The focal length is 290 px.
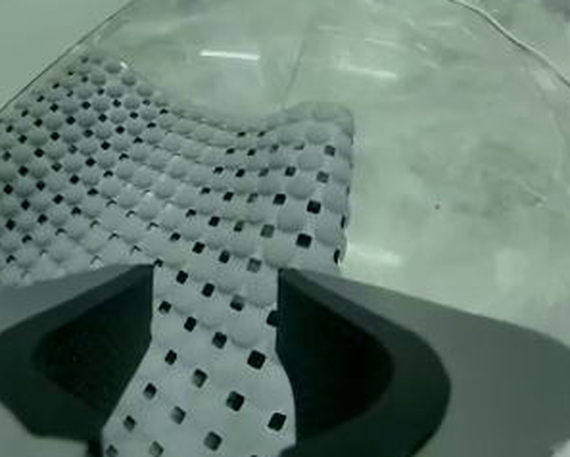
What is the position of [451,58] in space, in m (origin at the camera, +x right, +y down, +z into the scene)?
(0.278, -0.240, 0.385)

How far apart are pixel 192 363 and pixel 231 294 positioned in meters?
0.052

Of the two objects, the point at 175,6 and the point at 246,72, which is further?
the point at 175,6

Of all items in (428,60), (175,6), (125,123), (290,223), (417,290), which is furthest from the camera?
(175,6)

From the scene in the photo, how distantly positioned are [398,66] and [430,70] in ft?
0.166

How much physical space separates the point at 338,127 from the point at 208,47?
0.969ft

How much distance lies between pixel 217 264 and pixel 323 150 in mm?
122

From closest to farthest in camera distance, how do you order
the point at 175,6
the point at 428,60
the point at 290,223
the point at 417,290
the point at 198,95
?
1. the point at 290,223
2. the point at 417,290
3. the point at 198,95
4. the point at 428,60
5. the point at 175,6

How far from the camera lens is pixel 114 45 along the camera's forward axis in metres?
0.388

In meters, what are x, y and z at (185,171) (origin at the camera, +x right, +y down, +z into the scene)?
(-0.099, -0.053, 0.275)

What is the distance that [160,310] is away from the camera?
21.3cm

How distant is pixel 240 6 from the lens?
17.92 inches

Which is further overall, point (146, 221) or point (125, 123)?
point (125, 123)

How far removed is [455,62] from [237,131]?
36.4 cm

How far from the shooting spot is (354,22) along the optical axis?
16.78 inches

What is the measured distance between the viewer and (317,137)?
0.240 meters

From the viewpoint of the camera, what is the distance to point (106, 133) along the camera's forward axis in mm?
273

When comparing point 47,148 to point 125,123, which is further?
point 125,123

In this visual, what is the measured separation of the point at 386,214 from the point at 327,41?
0.993 ft

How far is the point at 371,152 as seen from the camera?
30.0 cm

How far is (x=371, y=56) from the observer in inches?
14.88

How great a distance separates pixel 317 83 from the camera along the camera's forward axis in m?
0.347

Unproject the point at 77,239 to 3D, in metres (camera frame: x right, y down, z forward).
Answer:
(-0.188, 0.022, 0.233)
